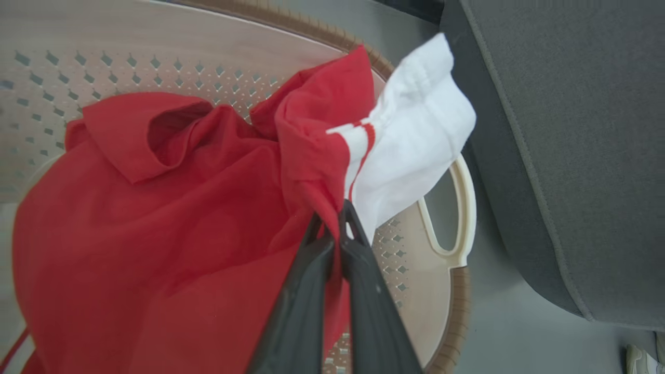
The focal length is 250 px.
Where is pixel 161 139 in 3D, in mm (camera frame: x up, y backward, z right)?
(37, -153, -108)

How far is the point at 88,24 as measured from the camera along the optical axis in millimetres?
117

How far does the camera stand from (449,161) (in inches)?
5.05

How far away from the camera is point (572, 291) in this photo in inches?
11.47

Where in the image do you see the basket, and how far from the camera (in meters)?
(103, 62), 0.138 meters

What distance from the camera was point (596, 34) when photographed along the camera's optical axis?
0.246 m

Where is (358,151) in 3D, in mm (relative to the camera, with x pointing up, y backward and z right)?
(16, -88, 9)

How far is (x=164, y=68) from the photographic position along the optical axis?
155 millimetres

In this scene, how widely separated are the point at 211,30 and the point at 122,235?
12.7 centimetres

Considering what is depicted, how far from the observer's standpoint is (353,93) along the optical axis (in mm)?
140

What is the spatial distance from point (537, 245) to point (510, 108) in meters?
0.185

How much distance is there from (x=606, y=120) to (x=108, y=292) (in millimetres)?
450

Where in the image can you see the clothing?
(181, 218)

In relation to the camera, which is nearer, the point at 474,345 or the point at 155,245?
the point at 155,245

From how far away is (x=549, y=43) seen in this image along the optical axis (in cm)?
28.1

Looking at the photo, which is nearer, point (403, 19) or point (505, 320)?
point (505, 320)

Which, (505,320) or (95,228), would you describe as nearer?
(95,228)

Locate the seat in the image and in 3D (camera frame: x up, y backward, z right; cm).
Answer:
[571, 130], at (7.8, -27.5, 27.1)

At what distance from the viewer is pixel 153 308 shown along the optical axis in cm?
14.5

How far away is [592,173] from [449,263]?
0.237m
